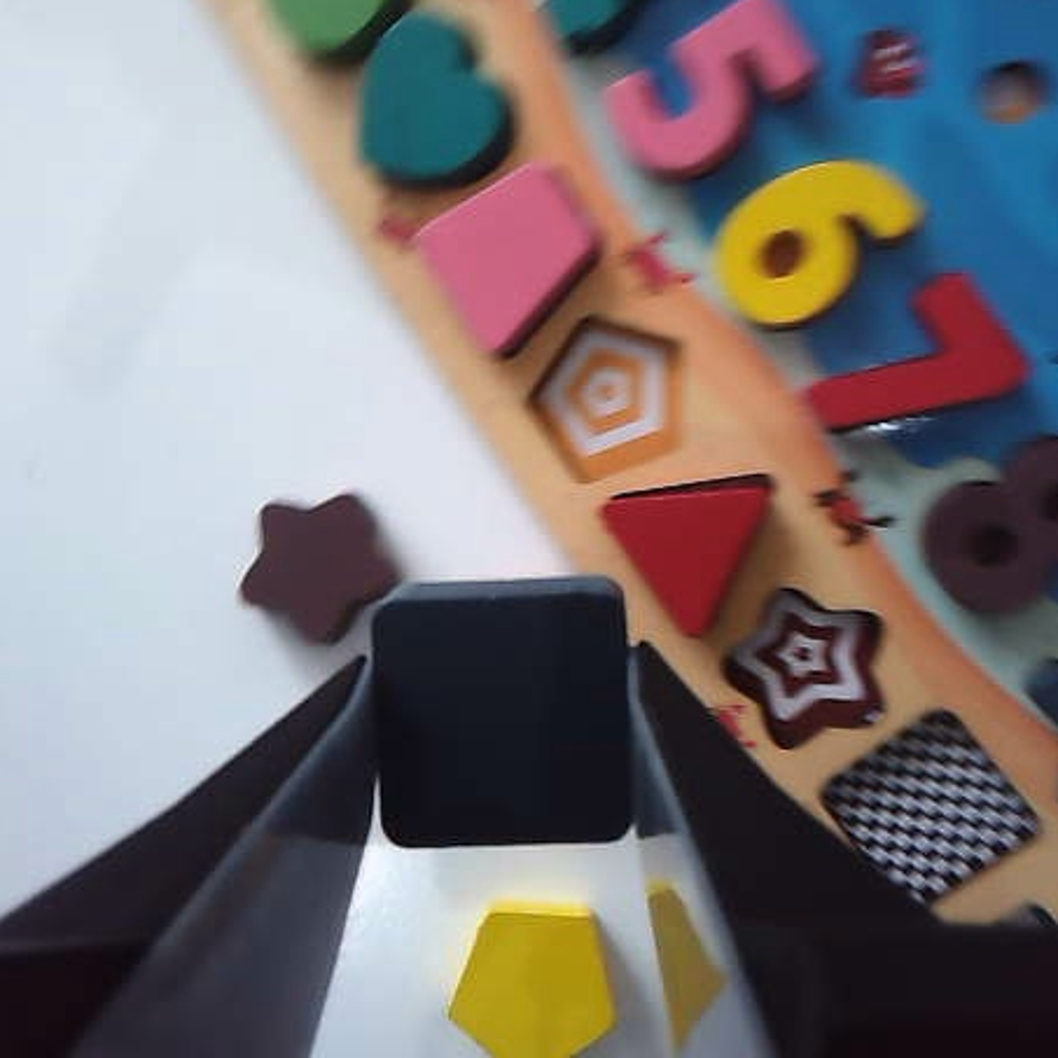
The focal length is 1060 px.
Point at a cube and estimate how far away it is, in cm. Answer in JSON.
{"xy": [503, 711], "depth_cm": 11.7}
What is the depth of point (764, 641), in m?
0.243
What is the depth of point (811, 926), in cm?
6.3
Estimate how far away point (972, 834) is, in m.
0.233
